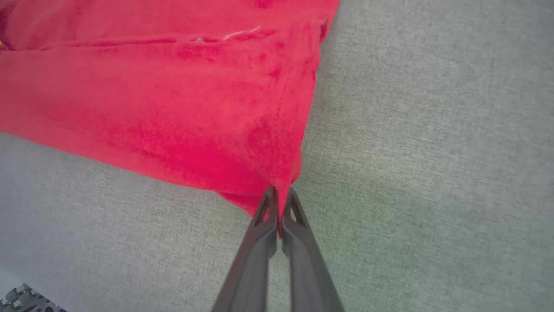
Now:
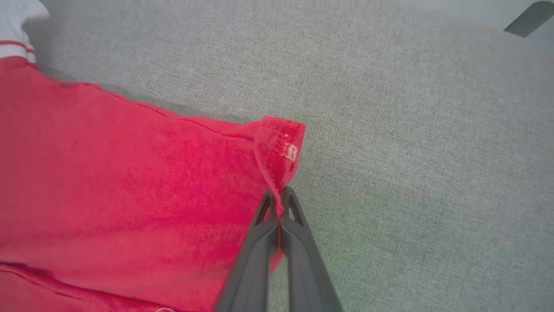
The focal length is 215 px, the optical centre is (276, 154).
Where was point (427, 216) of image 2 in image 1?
[489, 30]
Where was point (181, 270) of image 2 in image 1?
[238, 96]
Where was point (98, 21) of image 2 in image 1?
out of view
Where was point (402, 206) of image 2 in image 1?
[461, 23]
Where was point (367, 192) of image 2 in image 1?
[422, 13]
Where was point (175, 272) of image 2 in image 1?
[232, 99]
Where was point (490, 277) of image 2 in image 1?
out of view
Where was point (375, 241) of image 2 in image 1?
[437, 56]
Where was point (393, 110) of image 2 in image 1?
out of view
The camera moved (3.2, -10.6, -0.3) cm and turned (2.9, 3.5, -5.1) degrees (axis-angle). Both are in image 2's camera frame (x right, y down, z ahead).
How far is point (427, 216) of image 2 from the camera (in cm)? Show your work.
Same point in image 1: (489, 30)
Lens distortion: too large to triangulate
Depth: about 14.9 cm
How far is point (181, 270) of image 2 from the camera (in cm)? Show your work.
Same point in image 1: (238, 96)
Lens distortion: small
Corrected for the turn = (238, 96) rotated by (-2.9, -3.5, 5.1) degrees = (230, 103)
Shift in y = 103 - 270 = -167 px
Pixels from centre = 103 - 154 = -51 px
Depth = (focal length * move down - pixels from centre * move ahead) / shift = (215 * (-10.6) - (-51) * (-0.3)) / (-167) = (-2279 - 15.3) / (-167) = -2294.3 / (-167) = 13.7 cm
